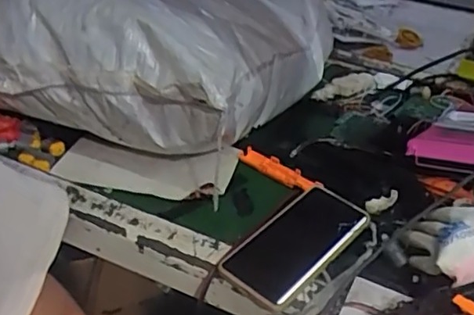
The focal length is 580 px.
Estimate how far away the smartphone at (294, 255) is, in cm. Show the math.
Edges: (246, 291), (341, 197)
Real size across the view ≈ 13.9 cm
Size in the image = √((341 − 246)² + (291 − 197)²) = 134 px
Depth = focal length × real size ÷ size in the image = 580 × 13.9 ÷ 134 = 60.2 cm
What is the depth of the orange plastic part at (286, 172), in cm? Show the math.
Edges: (248, 146), (323, 186)
Real size across the view ≈ 10.7 cm
Size in the image = √((323 − 248)² + (186 − 146)²) = 85 px
Depth = focal length × real size ÷ size in the image = 580 × 10.7 ÷ 85 = 73.0 cm
